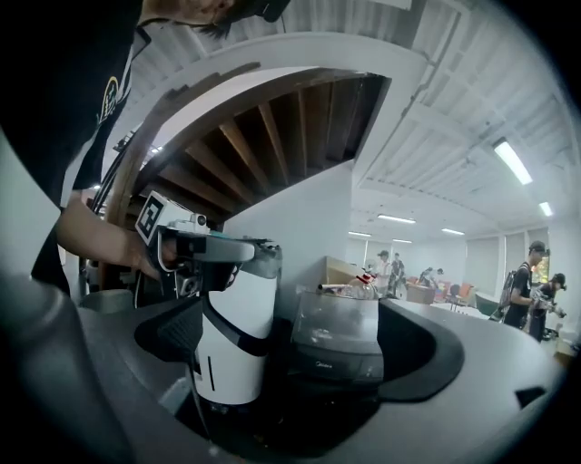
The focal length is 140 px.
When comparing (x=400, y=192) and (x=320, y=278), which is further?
(x=400, y=192)

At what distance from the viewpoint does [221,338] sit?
1.421 feet

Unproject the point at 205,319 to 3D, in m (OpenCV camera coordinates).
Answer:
(-0.332, 0.349, 0.433)

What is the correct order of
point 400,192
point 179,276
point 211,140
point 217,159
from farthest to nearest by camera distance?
point 400,192, point 217,159, point 211,140, point 179,276

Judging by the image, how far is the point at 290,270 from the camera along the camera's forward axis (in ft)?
5.748

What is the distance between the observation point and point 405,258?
458.8 cm

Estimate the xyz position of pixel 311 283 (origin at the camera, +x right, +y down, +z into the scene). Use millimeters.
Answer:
(284, 685, 1713)

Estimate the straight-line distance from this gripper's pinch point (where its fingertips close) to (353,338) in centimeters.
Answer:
44.3

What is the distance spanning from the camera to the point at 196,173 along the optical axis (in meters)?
1.082

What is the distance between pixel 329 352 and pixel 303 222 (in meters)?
1.554

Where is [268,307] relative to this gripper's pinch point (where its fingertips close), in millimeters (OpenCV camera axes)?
(-93, 301, 471)

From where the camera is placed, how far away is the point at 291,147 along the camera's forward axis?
1287 millimetres

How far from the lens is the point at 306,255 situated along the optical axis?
5.755 ft

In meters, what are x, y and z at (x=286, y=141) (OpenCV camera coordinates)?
(-0.036, -0.885, 1.215)

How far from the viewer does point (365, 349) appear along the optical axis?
294 millimetres

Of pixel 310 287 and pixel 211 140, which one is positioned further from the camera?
pixel 310 287

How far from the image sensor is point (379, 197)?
262.9cm

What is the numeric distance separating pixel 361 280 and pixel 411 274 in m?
5.851

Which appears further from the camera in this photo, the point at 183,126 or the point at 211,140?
the point at 211,140

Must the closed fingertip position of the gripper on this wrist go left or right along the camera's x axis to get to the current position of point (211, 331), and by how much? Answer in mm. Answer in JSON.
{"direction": "left", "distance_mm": 306}

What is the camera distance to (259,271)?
570 millimetres

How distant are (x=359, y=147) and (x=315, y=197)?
881 millimetres

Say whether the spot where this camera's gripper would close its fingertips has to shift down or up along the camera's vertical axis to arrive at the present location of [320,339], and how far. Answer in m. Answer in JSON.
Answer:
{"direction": "down", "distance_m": 0.278}

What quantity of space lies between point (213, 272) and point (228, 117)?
2.924ft

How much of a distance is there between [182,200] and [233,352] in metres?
1.544

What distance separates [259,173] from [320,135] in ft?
2.474

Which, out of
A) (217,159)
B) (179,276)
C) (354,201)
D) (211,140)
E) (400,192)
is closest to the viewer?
(179,276)
